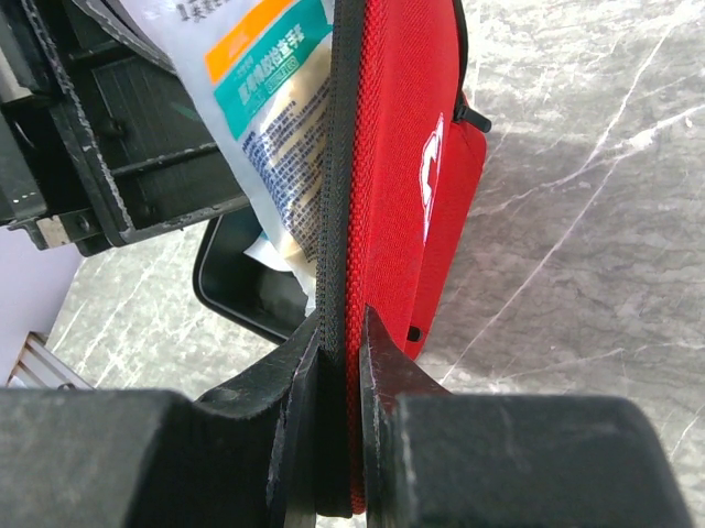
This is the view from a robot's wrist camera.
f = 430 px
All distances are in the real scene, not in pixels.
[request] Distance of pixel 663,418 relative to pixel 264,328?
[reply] 305 mm.
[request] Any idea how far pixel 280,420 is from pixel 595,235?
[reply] 341 mm.
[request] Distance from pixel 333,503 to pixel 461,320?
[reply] 277 mm.
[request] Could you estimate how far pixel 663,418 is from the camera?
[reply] 288 mm.
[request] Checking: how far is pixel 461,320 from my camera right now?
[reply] 373 mm.
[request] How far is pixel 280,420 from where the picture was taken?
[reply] 63 mm.
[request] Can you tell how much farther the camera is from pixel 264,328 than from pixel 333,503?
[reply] 264 mm.
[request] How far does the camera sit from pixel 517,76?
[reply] 409 mm.
